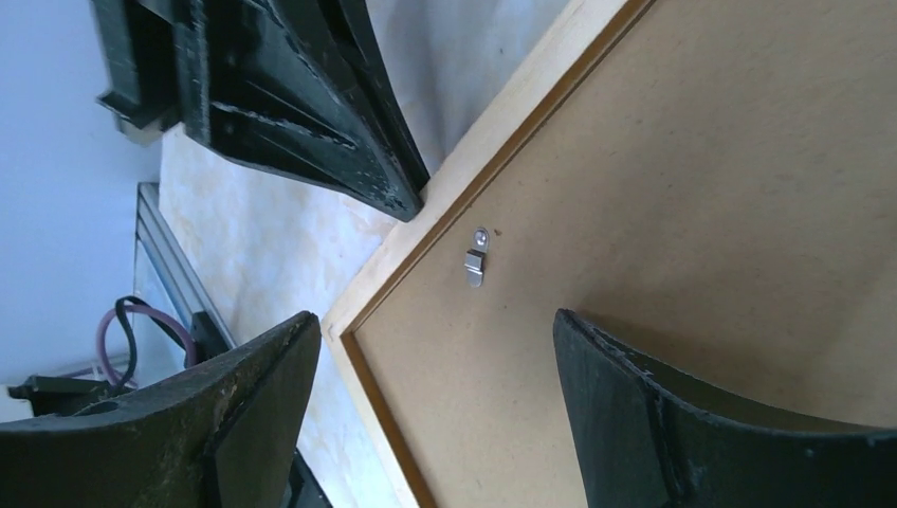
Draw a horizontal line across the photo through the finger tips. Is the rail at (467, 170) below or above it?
In the photo, the rail at (467, 170) is above the finger tips.
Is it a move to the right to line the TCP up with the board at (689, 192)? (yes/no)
yes
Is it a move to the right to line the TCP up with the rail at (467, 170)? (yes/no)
yes
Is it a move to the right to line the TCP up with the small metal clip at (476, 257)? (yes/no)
yes
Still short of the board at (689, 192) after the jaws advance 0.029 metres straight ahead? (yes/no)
no
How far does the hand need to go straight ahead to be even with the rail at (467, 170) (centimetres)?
Something like 4.8 centimetres.
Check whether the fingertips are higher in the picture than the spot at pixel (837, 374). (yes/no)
Yes.
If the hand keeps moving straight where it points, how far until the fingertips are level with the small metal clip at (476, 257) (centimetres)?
It's 3.2 centimetres.
